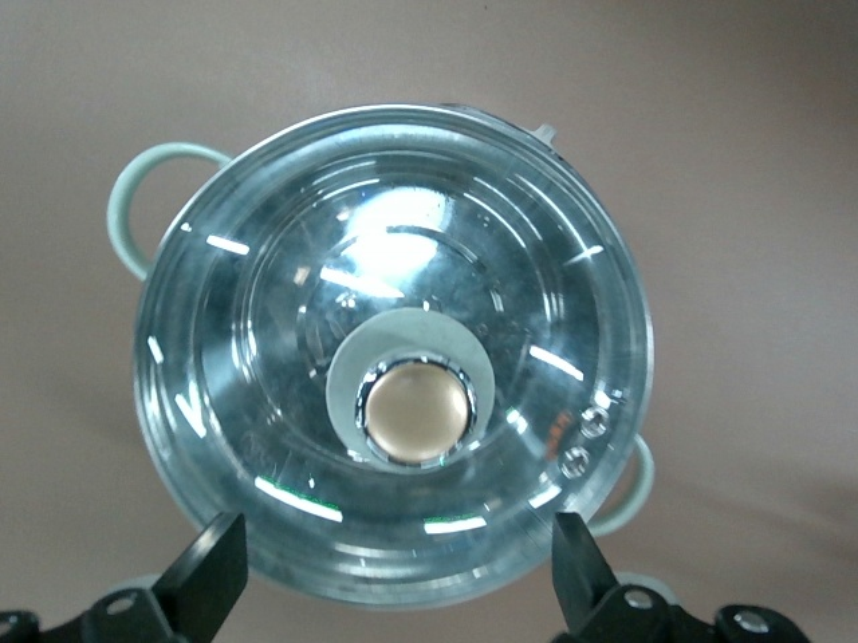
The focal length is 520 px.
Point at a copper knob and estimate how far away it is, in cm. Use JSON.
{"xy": [414, 411], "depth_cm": 19.1}
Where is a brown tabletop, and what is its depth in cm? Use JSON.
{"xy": [751, 161], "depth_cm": 38.6}
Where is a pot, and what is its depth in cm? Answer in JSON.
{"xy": [393, 362], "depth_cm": 19.3}
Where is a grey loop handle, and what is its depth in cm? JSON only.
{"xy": [122, 196], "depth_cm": 23.7}
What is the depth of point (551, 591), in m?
0.437
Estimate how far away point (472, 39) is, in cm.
35.1
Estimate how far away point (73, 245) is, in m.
0.350
